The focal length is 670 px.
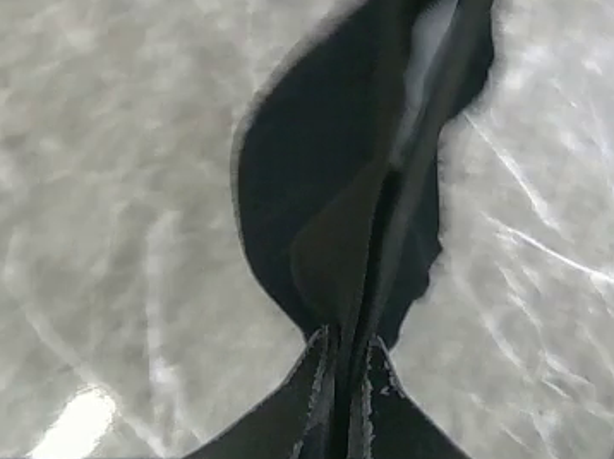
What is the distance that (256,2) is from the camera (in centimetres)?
44.0

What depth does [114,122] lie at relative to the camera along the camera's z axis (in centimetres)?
40.1

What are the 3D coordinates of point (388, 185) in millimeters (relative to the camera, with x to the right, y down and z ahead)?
(18, -9, 145)

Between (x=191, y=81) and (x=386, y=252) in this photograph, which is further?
(x=191, y=81)

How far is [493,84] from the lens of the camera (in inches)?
17.98

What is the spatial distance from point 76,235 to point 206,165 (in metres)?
0.082

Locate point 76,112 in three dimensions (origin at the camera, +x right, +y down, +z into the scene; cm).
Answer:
(-12.9, -6.6, 39.8)

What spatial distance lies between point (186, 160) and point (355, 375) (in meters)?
0.304

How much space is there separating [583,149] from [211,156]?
0.255m

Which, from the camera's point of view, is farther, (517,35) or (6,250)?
(517,35)

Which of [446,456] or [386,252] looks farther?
[386,252]

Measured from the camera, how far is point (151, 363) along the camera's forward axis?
0.366 m

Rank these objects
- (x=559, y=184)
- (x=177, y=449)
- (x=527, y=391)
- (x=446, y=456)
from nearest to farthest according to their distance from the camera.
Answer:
(x=446, y=456), (x=177, y=449), (x=527, y=391), (x=559, y=184)

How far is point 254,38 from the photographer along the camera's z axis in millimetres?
433

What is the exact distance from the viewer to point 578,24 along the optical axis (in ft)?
1.597

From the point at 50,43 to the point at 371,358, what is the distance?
34.9 centimetres

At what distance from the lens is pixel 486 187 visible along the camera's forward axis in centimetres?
43.4

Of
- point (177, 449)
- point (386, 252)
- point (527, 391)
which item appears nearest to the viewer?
point (386, 252)

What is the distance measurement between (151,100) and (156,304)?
12.1 centimetres

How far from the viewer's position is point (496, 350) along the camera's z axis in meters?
0.403

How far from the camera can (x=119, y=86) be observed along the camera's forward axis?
0.407 meters

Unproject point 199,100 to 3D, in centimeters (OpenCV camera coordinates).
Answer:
(-6.3, -7.7, 41.4)

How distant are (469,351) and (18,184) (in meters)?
0.273
